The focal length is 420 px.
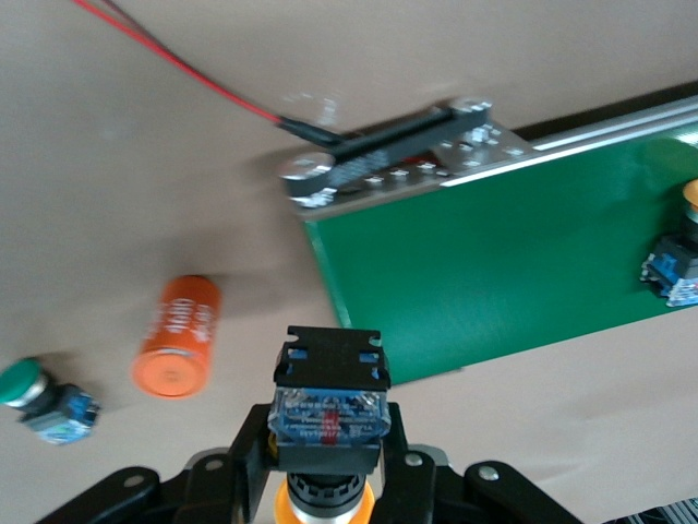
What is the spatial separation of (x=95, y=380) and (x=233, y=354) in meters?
0.121

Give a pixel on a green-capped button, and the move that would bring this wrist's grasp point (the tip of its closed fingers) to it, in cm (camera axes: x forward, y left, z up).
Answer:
(44, 393), offset (16.8, 23.5, -3.8)

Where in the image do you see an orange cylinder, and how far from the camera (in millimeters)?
(177, 333), 267 millimeters

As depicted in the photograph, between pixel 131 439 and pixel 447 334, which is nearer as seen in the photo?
pixel 447 334

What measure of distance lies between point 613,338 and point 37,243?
51.3cm

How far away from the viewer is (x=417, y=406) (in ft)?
1.470

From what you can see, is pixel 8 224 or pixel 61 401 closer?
pixel 8 224

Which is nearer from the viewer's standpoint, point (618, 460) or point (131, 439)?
point (131, 439)

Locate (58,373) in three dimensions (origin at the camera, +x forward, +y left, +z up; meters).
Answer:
(0.353, 0.248, -0.090)

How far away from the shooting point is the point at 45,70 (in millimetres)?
229

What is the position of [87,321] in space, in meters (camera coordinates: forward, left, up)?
(0.327, 0.207, -0.043)

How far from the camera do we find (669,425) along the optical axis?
54.8 centimetres

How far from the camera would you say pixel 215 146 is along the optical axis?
0.266 metres

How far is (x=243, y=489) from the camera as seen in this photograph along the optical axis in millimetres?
121

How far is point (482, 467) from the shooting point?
0.357 feet

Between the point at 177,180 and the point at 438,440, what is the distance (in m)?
0.400

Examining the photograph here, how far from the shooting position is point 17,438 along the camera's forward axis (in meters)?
0.390

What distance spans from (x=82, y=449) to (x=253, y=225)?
12.04 inches

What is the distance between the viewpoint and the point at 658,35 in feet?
0.869

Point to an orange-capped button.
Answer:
(327, 406)
